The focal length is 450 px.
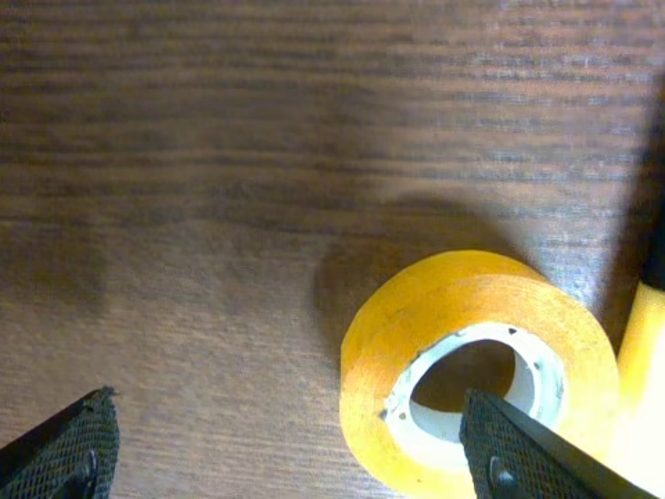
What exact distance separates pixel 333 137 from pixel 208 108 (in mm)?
29

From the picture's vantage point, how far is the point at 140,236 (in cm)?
10.8

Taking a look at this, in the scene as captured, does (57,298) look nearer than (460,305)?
No

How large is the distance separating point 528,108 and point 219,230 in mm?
74

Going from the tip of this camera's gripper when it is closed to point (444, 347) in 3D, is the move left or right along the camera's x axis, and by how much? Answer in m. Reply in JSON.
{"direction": "right", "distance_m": 0.031}

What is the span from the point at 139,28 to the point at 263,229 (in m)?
0.05

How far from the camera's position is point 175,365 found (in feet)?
0.38

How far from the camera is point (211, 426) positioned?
0.12 m

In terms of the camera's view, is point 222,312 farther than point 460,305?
Yes

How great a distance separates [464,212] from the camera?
0.345 feet

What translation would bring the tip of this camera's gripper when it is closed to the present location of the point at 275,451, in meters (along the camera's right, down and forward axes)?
(-0.008, 0.021, 0.028)

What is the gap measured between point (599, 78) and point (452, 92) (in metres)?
0.03

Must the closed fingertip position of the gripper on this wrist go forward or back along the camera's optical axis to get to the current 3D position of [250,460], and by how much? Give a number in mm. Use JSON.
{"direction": "forward", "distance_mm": 30}

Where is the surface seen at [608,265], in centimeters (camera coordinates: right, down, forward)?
(6.3, 0.4, 10.8)

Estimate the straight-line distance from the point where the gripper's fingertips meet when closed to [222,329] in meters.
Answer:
0.03

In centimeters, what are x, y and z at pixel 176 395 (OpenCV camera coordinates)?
(-4.3, 4.0, 11.9)

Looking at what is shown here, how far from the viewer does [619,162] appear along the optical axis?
0.334ft

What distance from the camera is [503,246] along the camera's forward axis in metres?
0.11

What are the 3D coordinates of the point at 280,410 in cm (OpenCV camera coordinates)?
(-1.4, 4.3, 12.0)

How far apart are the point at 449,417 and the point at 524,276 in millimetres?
45

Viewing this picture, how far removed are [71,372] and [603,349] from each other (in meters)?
0.13

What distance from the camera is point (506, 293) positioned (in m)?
0.09

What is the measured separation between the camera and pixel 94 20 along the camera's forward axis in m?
0.10

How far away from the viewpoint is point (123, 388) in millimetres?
119
